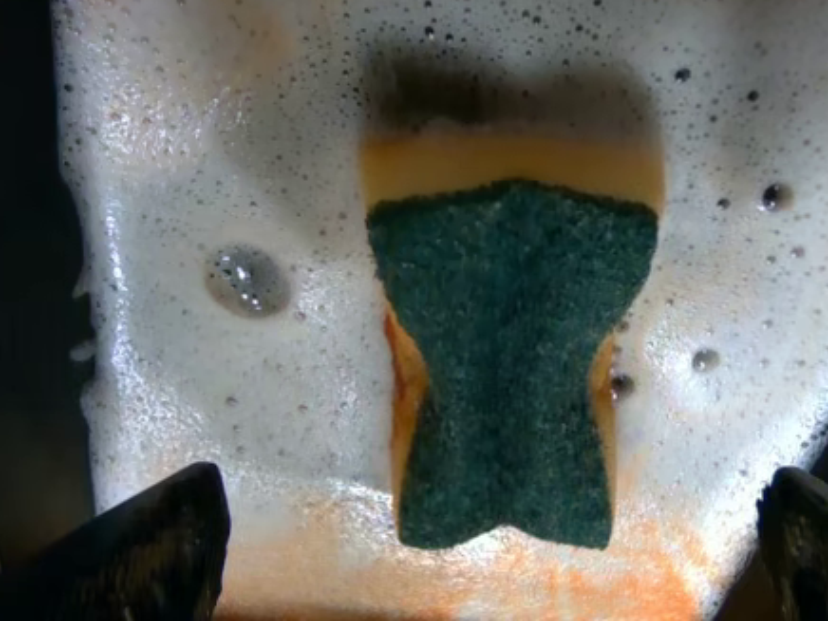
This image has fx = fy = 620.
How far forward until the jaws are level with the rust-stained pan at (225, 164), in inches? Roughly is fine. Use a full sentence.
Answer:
In the gripper's forward direction, the gap from the tips to the rust-stained pan at (225, 164) measures 2 inches.
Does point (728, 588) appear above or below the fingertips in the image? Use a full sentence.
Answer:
In the image, point (728, 588) is below the fingertips.
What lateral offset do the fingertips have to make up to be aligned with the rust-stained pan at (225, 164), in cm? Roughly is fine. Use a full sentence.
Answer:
The arm's lateral step to align the jaws with the rust-stained pan at (225, 164) is 5 centimeters to the left.
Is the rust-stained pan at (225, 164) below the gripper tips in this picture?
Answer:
No.
